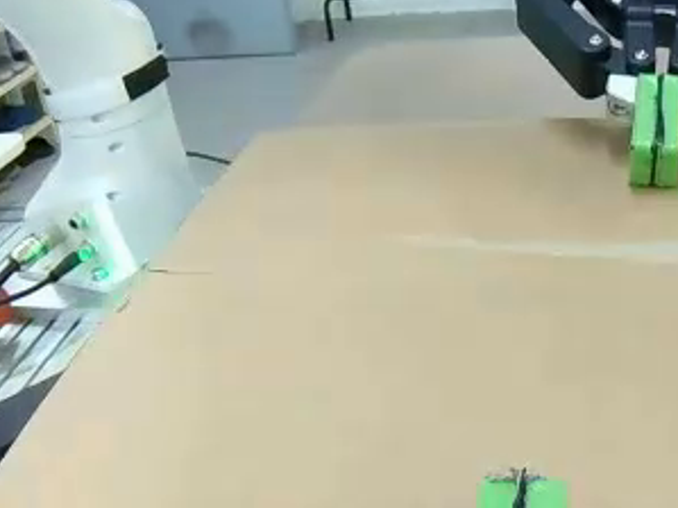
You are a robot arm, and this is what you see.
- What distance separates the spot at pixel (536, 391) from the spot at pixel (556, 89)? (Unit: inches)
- Just about 20 in.
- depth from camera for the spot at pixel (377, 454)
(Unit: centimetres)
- Somewhere near 19 cm.
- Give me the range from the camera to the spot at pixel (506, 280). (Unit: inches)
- Looks like 9 in.
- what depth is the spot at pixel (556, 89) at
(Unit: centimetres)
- It's roughly 65 cm from the lens.
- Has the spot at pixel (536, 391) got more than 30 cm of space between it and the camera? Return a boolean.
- false
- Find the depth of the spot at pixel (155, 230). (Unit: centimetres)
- The depth is 76 cm.
